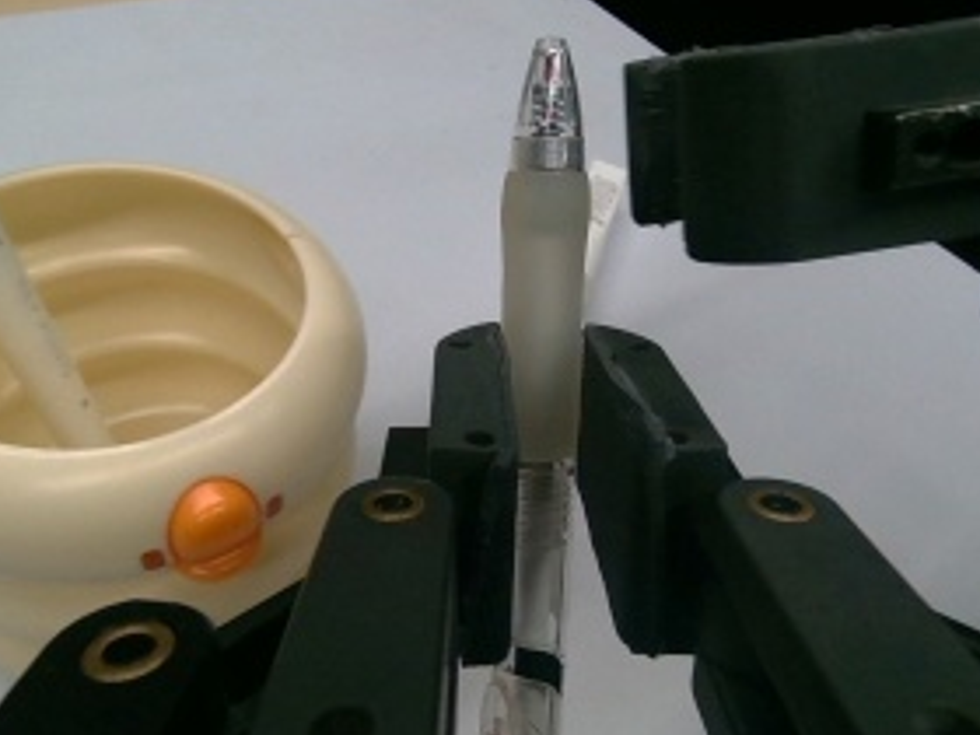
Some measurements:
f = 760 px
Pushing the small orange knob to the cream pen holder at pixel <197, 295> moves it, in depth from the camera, farther
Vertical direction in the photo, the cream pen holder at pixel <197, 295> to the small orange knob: down.
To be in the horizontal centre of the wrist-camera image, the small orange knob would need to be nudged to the right.
